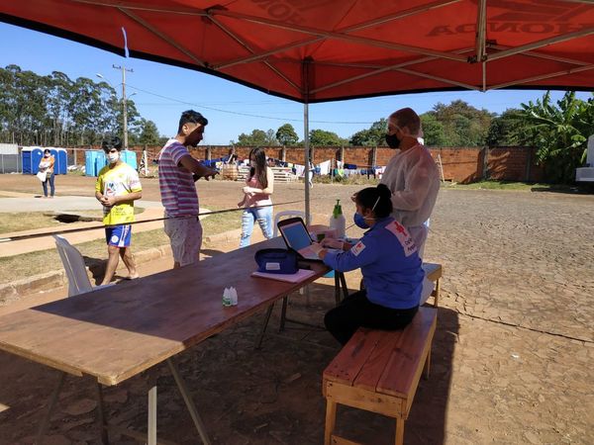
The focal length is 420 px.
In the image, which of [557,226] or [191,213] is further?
[557,226]

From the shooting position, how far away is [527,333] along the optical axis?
13.3 feet

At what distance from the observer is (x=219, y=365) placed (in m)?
3.38

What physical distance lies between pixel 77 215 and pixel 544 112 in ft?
85.1

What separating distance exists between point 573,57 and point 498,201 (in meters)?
14.0

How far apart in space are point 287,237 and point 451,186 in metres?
23.8

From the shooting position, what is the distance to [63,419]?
265 centimetres

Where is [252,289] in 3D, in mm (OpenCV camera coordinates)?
(-263, 399, 2508)

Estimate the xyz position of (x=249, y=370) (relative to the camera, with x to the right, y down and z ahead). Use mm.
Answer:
(-371, 1169, 3316)

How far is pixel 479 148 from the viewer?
26.7 meters

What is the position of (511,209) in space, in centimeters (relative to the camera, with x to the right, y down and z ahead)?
(699, -44, 1370)

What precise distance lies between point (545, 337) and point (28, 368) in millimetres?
4509

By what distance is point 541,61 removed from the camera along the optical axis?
3.79m

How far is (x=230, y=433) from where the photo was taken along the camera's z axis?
2547 millimetres

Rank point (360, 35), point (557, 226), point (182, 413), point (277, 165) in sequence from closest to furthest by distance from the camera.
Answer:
point (182, 413) < point (360, 35) < point (557, 226) < point (277, 165)

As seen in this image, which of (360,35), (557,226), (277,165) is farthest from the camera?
(277,165)

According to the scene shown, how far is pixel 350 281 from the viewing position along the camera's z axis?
5.69m

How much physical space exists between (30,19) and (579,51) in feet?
13.3

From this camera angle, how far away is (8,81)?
69.6m

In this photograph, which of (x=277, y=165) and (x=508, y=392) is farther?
(x=277, y=165)

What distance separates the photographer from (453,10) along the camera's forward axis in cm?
274

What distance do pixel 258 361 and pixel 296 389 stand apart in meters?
0.50
